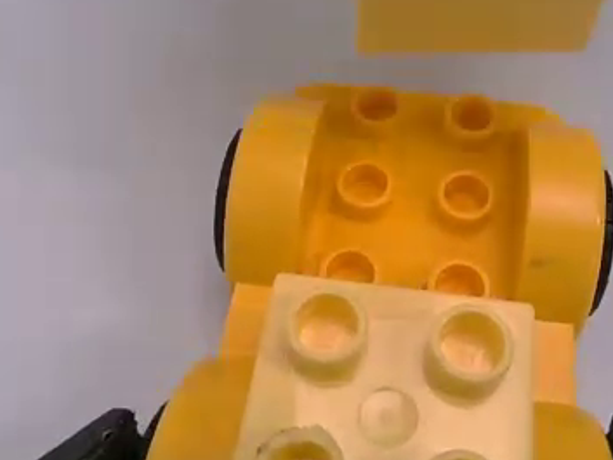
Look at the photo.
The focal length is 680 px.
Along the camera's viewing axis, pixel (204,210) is 0.14 m out.
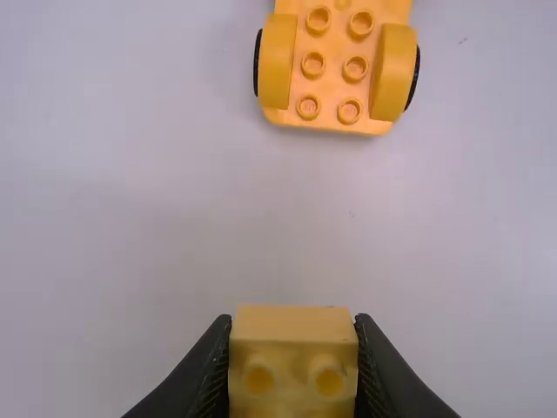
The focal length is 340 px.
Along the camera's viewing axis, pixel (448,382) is 0.16 m out.
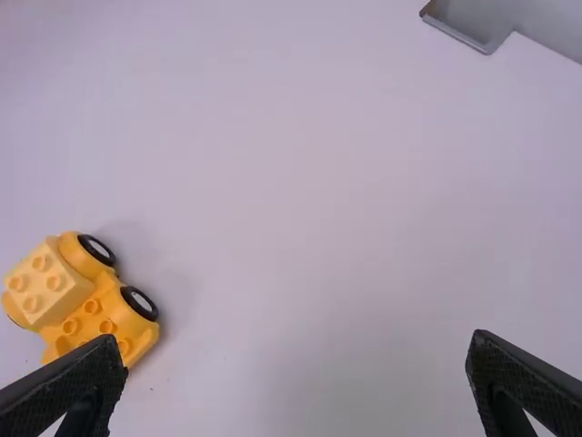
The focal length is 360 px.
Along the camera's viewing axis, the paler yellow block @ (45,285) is 0.19 m out.
